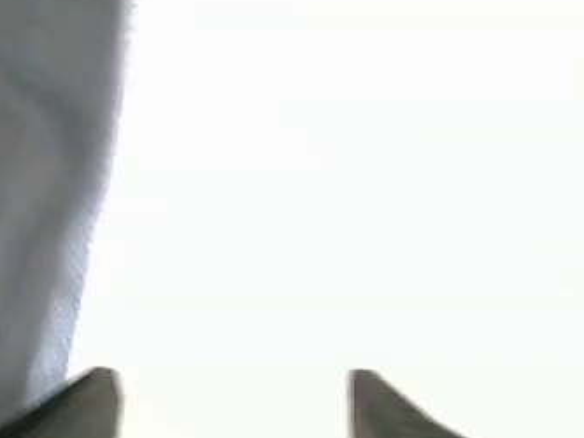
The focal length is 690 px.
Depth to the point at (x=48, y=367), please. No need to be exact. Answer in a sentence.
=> The camera is 20 cm from the point at (x=48, y=367).
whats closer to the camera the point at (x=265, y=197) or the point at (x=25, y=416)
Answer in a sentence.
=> The point at (x=25, y=416) is in front.
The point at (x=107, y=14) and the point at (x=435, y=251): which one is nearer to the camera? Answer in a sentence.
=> The point at (x=107, y=14) is closest.
